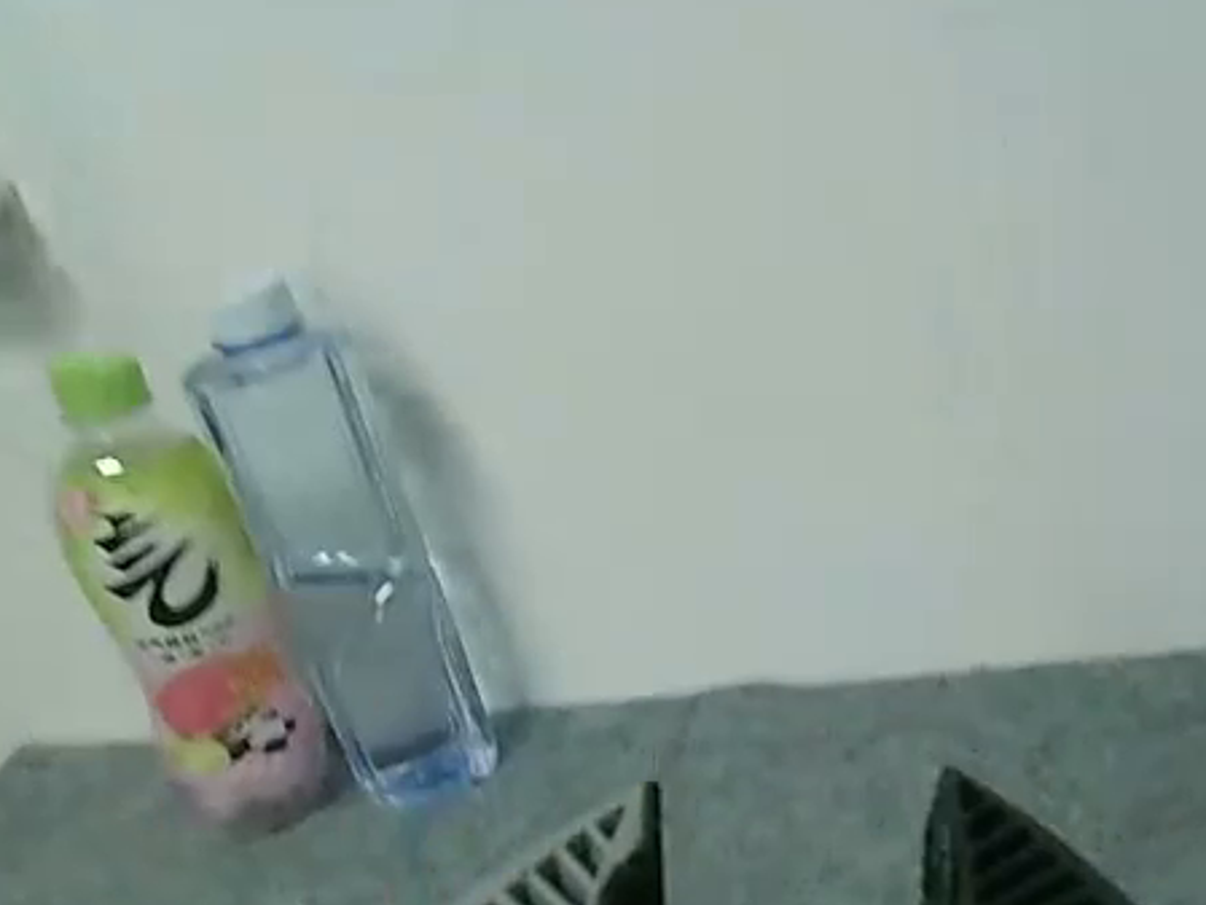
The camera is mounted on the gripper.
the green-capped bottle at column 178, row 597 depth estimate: 48.1 centimetres
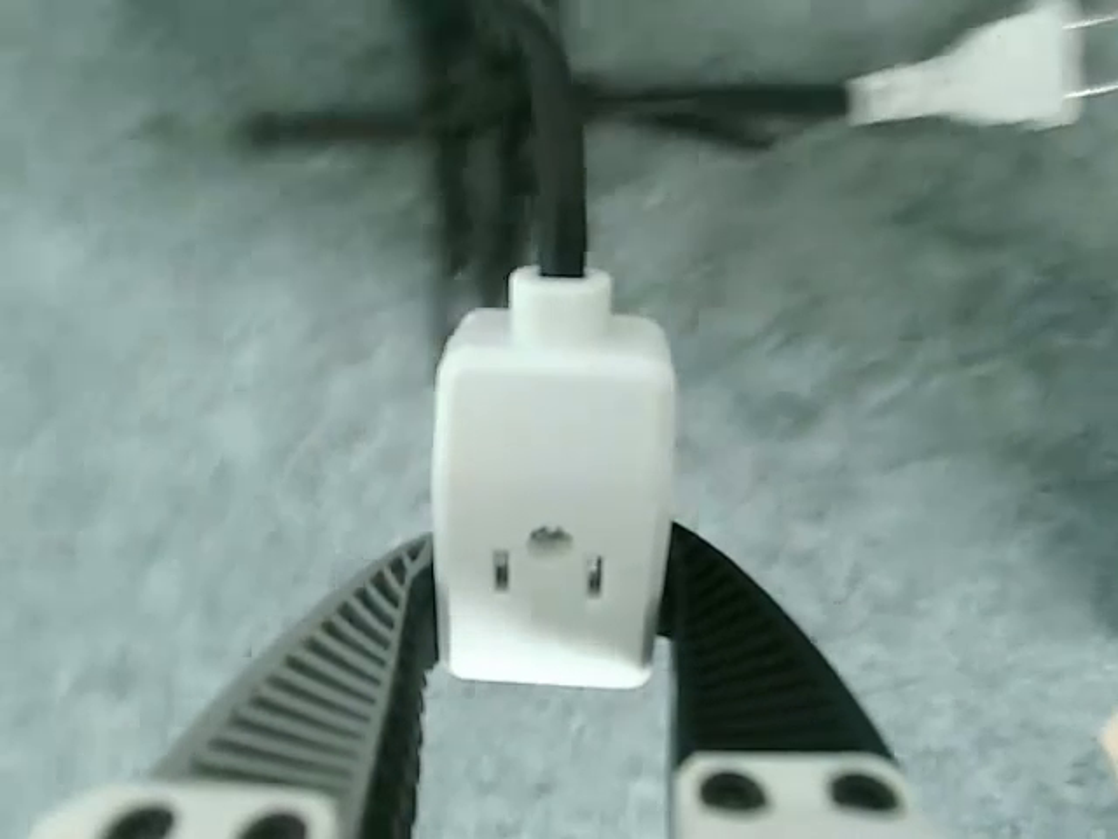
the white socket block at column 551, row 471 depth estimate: 10.3 centimetres
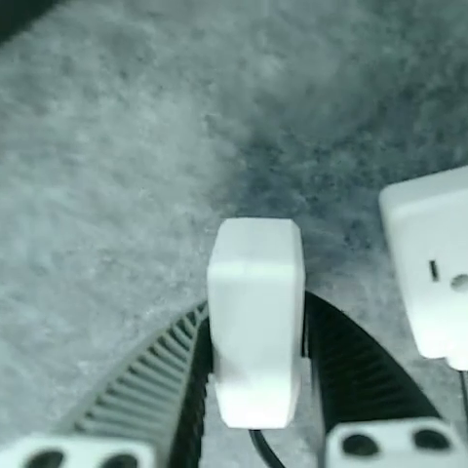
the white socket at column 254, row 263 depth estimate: 10.2 centimetres
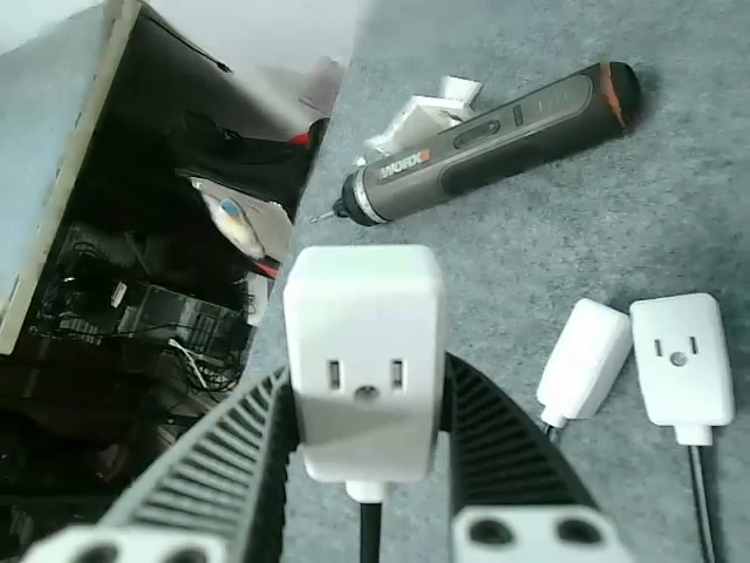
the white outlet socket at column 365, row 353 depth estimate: 10.3 centimetres
